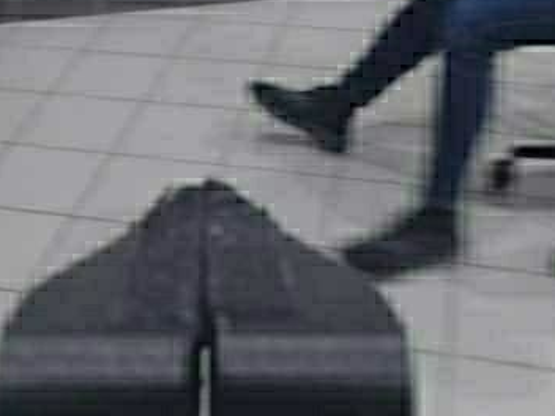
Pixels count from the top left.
(1) Guess how far the spot at pixel <204, 114> is from the lens. [meters]
Solution: Measured from the camera, the spot at pixel <204, 114> is 2.51 m away.
(2) Guess how far the spot at pixel <71, 71> is from the lens. [meters]
Solution: Measured from the camera, the spot at pixel <71, 71> is 2.72 m away.
(3) Guess how far the spot at pixel <65, 193> is from the lens. [meters]
Solution: Measured from the camera, the spot at pixel <65, 193> is 2.25 m away.
(4) Guess how far the spot at pixel <486, 210> is from the lens. [meters]
Solution: Measured from the camera, the spot at pixel <486, 210> is 2.15 m away.
(5) Guess how far the spot at pixel <125, 74> is from the lens. [meters]
Solution: Measured from the camera, the spot at pixel <125, 74> is 2.70 m away.
(6) Guess how far the spot at pixel <546, 98> is from the lens. [meters]
Solution: Measured from the camera, the spot at pixel <546, 98> is 2.51 m away.
(7) For this image, determine the depth of the spot at pixel <224, 170>. [meters]
Solution: The camera sees the spot at pixel <224, 170> at a depth of 2.29 m.
(8) What's the spatial distance between the spot at pixel <204, 114> and the spot at pixel <486, 210> in meters?
Solution: The distance from the spot at pixel <204, 114> to the spot at pixel <486, 210> is 0.75 m.
